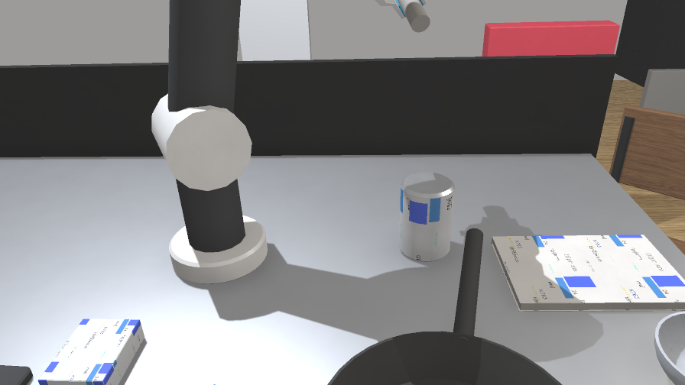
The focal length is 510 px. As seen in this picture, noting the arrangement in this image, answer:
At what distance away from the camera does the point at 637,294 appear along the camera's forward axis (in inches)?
24.59

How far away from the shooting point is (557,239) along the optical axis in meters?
0.74

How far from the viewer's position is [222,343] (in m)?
0.59

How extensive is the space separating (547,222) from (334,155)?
44.7 cm

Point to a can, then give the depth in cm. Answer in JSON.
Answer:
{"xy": [426, 216], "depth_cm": 68.2}

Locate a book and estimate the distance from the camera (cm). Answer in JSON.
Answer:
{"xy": [588, 273], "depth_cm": 66.4}

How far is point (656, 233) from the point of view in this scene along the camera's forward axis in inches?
30.16

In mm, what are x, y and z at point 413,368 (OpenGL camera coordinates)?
(74, -185, -531)

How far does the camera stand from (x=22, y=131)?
3.533ft

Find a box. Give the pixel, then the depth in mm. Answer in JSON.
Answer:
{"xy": [95, 353], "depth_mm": 547}

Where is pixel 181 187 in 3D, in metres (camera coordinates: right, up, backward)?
(-0.210, 0.006, -0.661)

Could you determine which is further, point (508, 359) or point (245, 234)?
point (245, 234)

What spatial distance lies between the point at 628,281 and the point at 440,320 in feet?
0.82

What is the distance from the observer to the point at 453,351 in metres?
0.53

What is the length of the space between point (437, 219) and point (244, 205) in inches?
14.15

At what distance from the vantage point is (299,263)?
728 millimetres

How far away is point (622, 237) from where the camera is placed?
2.408 feet

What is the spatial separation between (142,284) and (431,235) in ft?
1.32

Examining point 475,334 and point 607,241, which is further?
point 607,241

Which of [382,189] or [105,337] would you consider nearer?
[105,337]
